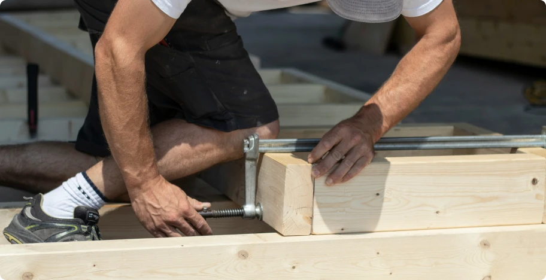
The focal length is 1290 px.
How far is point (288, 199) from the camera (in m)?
3.852
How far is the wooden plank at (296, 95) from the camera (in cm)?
810.9
